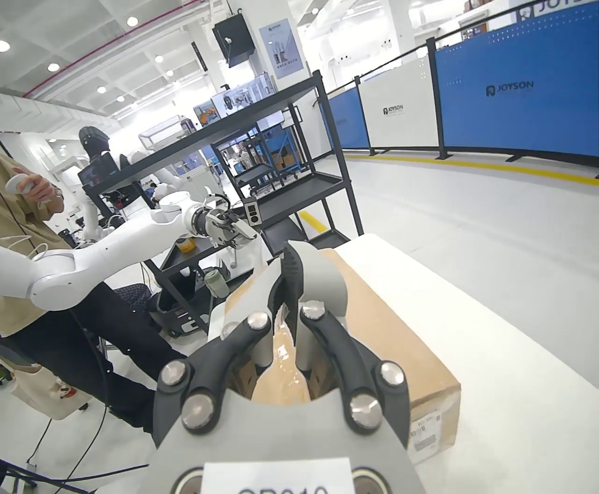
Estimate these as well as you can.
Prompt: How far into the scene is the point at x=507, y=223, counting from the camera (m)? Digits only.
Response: 1.321

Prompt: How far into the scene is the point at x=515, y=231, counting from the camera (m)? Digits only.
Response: 1.251

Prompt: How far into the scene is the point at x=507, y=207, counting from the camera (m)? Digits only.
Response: 1.427

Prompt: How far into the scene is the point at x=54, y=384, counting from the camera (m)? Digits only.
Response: 1.059

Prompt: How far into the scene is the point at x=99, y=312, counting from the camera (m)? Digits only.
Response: 0.816

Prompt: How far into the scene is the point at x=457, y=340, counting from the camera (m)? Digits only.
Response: 0.366

